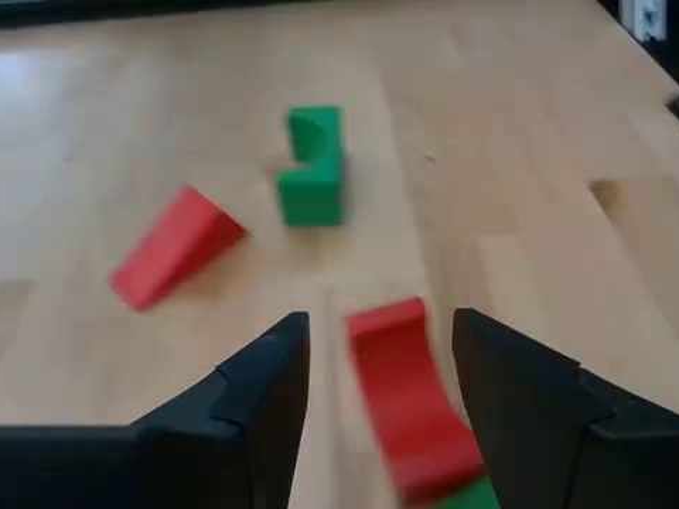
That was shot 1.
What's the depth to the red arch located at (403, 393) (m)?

0.162 m

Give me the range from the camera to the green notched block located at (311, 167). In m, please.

0.217 m

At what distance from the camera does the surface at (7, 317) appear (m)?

0.209 m

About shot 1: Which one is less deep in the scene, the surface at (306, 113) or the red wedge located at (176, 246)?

the red wedge located at (176, 246)

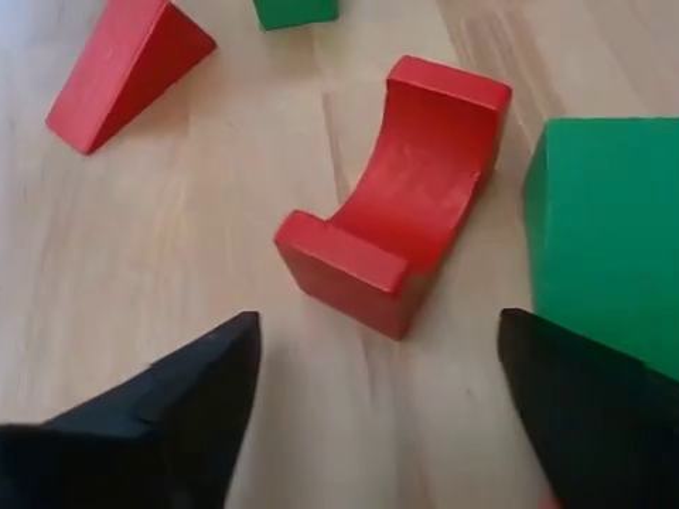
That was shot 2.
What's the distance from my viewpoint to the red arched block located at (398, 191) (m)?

0.118 m

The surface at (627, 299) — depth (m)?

0.092 m

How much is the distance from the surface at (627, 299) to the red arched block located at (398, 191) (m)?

0.056 m

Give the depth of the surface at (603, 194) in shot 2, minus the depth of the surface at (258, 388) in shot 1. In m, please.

0.028 m

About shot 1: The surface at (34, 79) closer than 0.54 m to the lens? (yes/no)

yes

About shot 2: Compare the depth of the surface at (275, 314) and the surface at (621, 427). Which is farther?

the surface at (275, 314)

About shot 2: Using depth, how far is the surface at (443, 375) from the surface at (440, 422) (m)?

0.011 m

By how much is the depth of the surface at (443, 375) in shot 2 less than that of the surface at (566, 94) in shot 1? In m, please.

0.188 m

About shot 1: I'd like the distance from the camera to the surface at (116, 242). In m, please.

0.235 m

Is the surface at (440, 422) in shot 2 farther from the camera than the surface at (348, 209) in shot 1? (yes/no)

no

